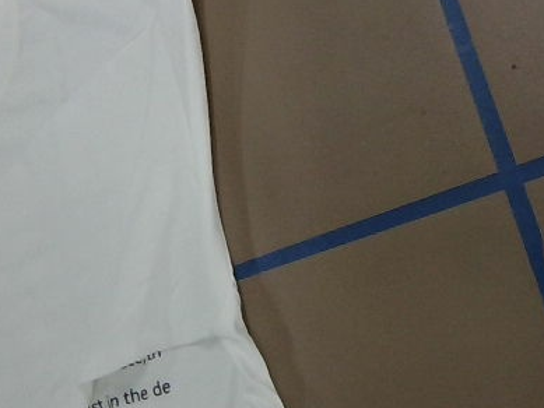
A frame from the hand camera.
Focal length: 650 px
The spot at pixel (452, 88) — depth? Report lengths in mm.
It's 352mm away.
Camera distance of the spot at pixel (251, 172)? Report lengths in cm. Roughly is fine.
Its depth is about 41cm.
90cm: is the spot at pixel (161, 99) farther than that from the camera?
No
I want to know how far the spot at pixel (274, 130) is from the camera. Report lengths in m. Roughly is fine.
Roughly 0.40m.
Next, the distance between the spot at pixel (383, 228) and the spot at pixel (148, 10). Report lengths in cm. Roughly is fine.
I'd say 23cm.
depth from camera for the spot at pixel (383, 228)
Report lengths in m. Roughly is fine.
0.36m or so.
